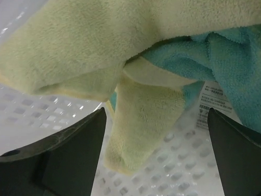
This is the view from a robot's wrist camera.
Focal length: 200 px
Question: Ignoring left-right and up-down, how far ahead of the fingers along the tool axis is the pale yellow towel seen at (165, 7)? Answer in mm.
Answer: roughly 9 millimeters

